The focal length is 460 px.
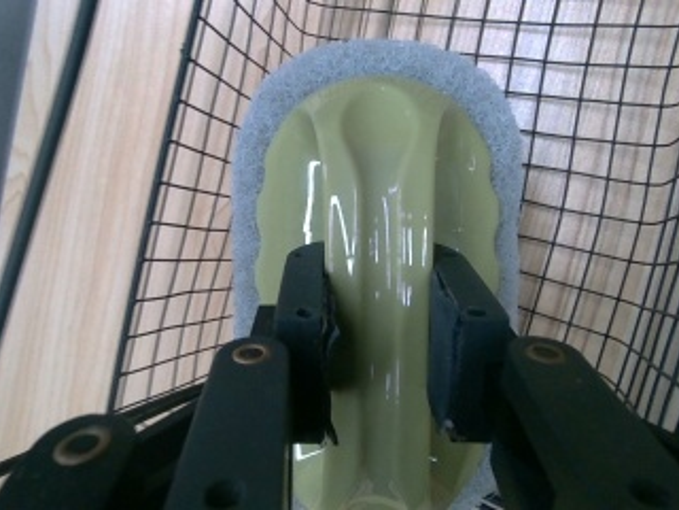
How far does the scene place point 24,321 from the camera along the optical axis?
29.2cm

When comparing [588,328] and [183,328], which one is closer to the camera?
[588,328]

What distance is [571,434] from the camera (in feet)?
0.181

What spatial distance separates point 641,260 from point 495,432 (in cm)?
11.6

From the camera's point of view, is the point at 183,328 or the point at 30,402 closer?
the point at 183,328

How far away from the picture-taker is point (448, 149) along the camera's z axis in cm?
9.7

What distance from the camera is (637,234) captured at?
15.6 cm

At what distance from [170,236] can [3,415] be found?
0.622 ft

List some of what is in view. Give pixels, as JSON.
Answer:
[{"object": "black wire basket", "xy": [618, 160]}]

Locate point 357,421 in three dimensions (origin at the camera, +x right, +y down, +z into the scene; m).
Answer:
(0.003, 0.031, 0.086)

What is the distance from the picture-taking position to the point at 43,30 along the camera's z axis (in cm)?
28.8

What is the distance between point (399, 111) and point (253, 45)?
163mm

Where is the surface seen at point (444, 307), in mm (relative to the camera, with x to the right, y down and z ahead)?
(18, 9, 81)

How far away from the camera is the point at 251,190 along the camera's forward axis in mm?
113

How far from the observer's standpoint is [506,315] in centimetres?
7.5

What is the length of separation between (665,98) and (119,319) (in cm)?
27.0

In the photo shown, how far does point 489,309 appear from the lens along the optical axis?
77 millimetres

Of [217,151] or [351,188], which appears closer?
[351,188]
